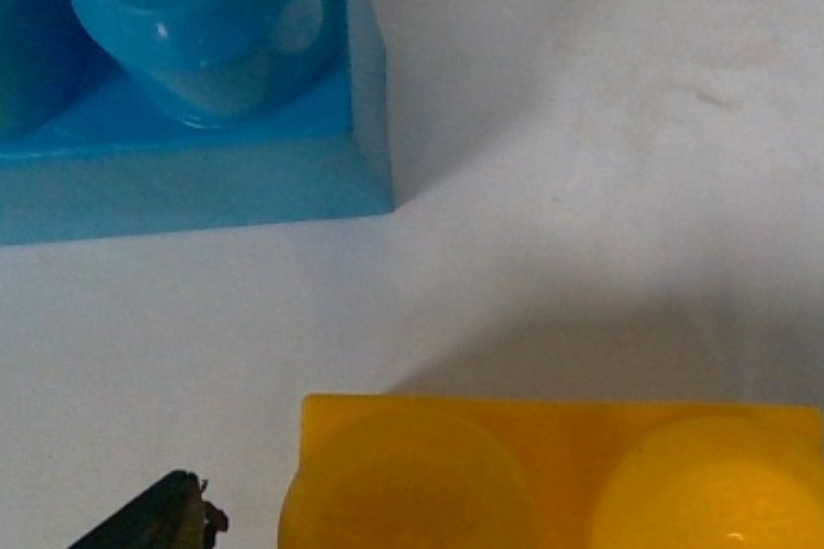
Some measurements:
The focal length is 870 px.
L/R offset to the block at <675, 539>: right 0.010 m
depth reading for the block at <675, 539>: 0.084 m
